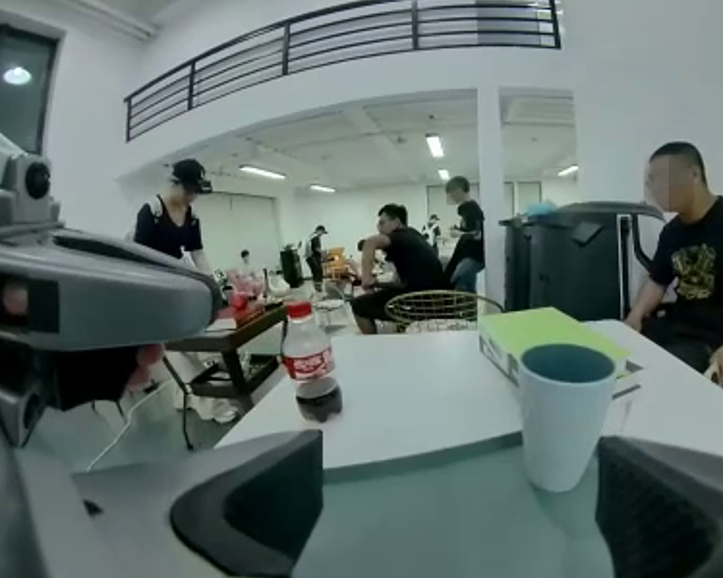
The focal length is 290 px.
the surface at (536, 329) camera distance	39.6 cm.
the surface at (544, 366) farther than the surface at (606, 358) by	4.6 cm.
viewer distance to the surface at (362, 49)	279.0 cm.
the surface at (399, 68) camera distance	258.2 cm.
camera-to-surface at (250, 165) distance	497.3 cm.
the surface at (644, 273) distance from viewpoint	91.2 cm.
